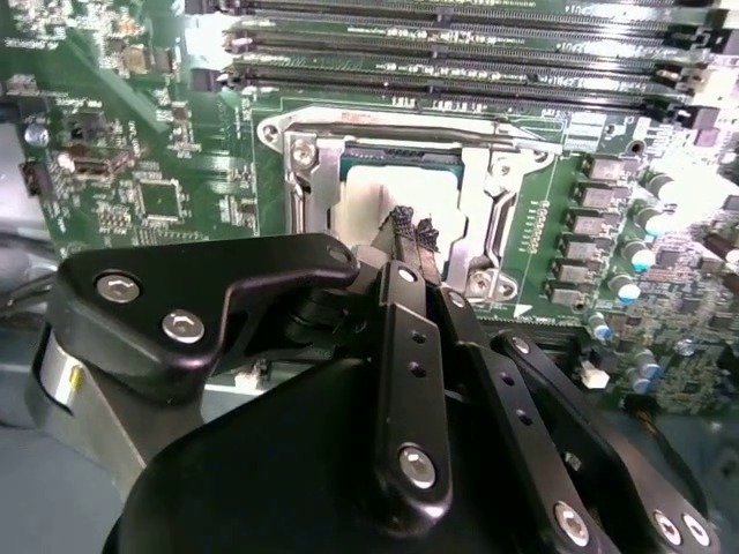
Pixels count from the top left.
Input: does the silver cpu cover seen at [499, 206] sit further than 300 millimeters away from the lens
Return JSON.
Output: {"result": false}
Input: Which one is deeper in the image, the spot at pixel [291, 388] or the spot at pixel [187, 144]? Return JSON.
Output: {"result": "spot at pixel [187, 144]"}
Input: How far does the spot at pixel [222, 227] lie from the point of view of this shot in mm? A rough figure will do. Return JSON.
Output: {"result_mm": 182}
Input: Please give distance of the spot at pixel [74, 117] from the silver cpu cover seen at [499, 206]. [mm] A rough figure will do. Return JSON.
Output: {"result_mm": 156}
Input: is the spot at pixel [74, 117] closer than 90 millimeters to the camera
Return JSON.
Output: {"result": false}
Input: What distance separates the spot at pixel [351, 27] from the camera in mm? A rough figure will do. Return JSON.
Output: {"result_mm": 139}
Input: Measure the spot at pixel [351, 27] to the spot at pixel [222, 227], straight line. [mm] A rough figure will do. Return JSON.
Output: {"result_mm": 89}
